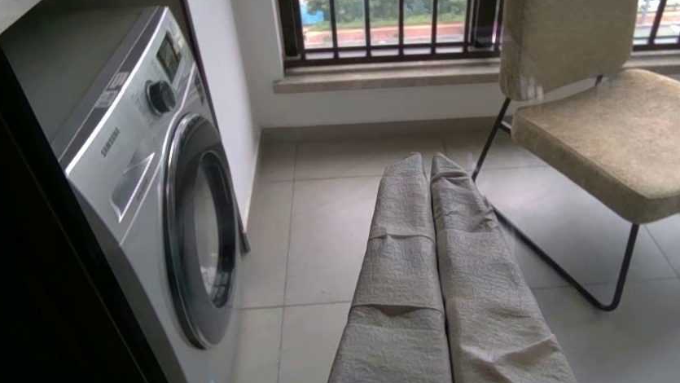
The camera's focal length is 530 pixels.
Operator: For pixel (x=176, y=106) and pixel (x=621, y=4), whose distance to the camera is larger?
Robot: pixel (x=621, y=4)
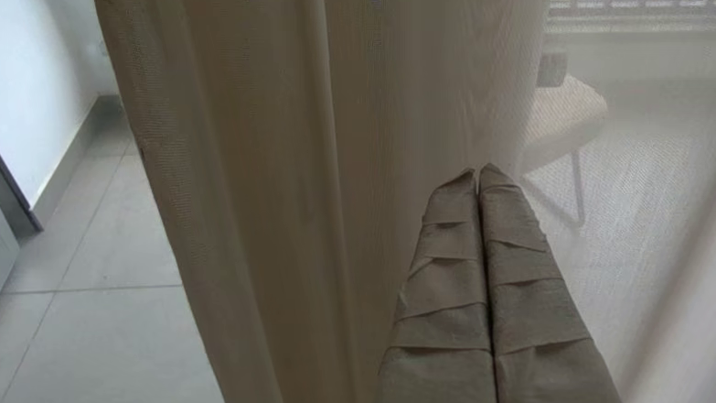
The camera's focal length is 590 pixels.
Operator: For pixel (x=50, y=111) and pixel (x=138, y=397), whose distance to the camera is larger?
Robot: pixel (x=50, y=111)
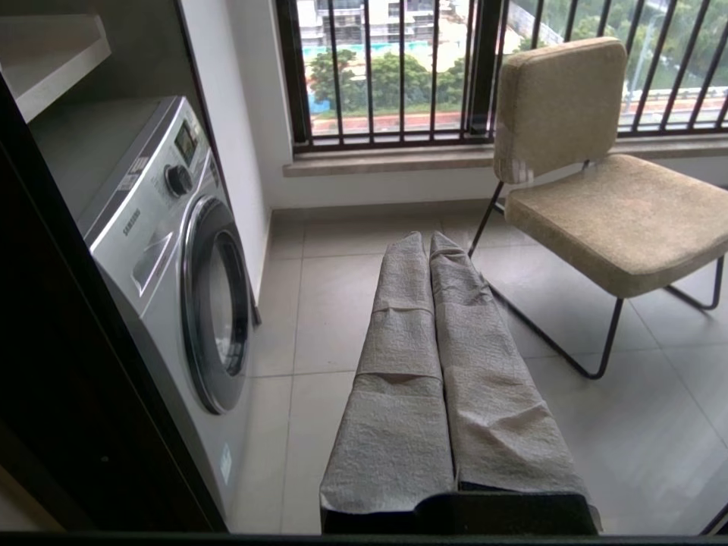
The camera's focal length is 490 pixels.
Operator: For pixel (x=717, y=437) and pixel (x=256, y=190), whose distance to the camera is larger?
Robot: pixel (x=256, y=190)
